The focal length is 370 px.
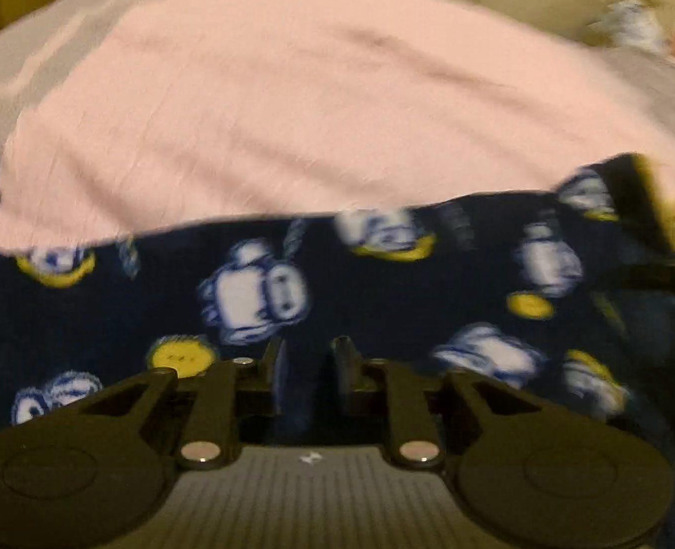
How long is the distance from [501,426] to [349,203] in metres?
0.185

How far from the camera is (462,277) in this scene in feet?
0.680

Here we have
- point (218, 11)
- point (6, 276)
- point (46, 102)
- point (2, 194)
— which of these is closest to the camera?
point (6, 276)

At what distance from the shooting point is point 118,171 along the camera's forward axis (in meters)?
0.218

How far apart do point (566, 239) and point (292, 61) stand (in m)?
0.302

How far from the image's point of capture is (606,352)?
0.593 feet

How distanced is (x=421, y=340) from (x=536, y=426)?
112mm

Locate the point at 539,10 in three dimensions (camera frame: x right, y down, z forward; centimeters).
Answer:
(100.6, -124.8, 127.4)

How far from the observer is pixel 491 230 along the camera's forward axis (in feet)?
0.752

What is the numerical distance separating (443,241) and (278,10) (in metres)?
0.417

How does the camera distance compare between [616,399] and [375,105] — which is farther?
[375,105]

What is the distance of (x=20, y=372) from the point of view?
4.99 inches

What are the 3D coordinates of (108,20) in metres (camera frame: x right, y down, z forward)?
(-0.314, -0.352, 0.358)

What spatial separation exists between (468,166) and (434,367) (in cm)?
18.1

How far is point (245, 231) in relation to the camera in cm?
20.3

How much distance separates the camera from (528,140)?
1.083 feet

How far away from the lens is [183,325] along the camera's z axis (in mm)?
169

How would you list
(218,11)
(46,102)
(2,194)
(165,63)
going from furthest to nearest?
(218,11)
(165,63)
(46,102)
(2,194)

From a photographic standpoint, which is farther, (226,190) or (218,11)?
(218,11)

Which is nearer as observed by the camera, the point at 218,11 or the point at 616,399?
the point at 616,399

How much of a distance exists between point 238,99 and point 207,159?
0.272 ft

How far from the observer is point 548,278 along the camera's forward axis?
0.697 ft

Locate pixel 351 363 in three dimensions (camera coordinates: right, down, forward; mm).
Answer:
(5, 28, 118)
